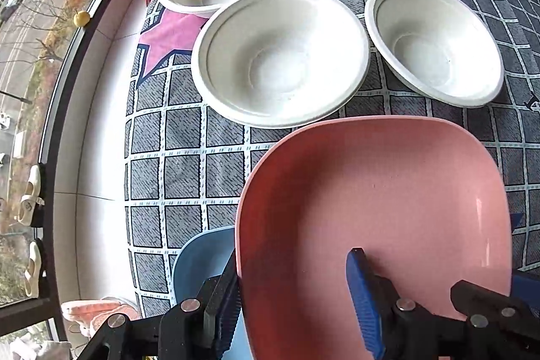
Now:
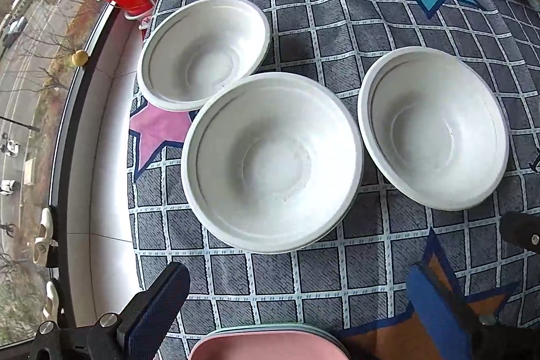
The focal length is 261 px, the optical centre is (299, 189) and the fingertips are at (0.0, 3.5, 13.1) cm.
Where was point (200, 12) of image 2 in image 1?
out of view
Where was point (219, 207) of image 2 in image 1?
[226, 94]
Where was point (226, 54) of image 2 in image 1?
out of view
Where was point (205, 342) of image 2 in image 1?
[189, 245]
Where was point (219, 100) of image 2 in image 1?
[234, 5]
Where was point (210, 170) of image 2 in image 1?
[220, 63]
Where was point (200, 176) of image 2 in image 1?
[210, 68]
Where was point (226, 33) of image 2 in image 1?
out of view
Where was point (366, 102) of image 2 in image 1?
[372, 12]
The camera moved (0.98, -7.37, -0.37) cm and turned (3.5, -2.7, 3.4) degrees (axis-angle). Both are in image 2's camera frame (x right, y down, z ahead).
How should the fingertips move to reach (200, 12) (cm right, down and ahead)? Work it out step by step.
Match in image 1: out of view, so can't triangulate
Depth ~ 21.2 cm
Right of the camera ~ -10.4 cm
Down from the camera ~ -18.6 cm
Offset = (right, down, depth) - fingertips = (-10.4, -18.6, 21.2) - (0.0, 3.5, 13.1) = (-10.4, -22.1, 8.1) cm
Between the fingers? no
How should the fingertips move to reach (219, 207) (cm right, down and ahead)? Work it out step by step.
Match in image 1: (226, 94)
Lens distortion: too large to triangulate
Depth ~ 19.6 cm
Right of the camera ~ -6.3 cm
Down from the camera ~ 1.4 cm
Offset = (right, down, depth) - fingertips = (-6.3, 1.4, 19.6) - (0.0, 3.5, 13.1) = (-6.3, -2.1, 6.5) cm
Between the fingers? no
